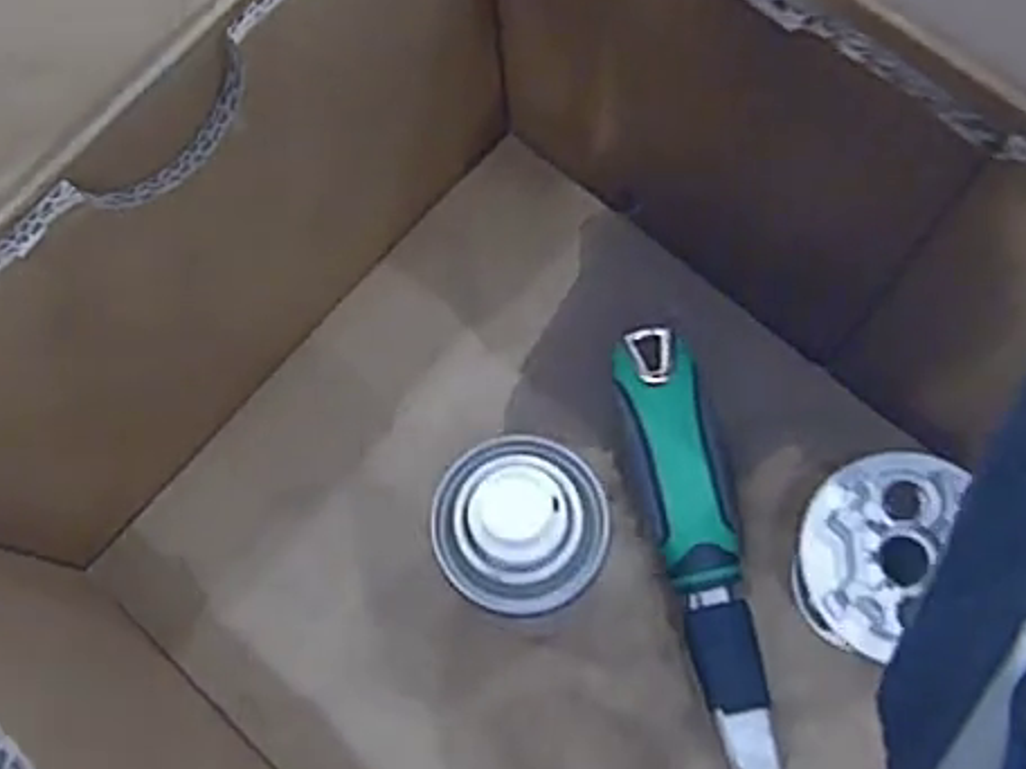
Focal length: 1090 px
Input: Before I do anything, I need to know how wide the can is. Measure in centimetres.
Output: 5.6 centimetres
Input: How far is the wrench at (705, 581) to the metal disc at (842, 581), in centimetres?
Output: 4.7 centimetres
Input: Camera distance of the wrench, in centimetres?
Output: 32.6 centimetres
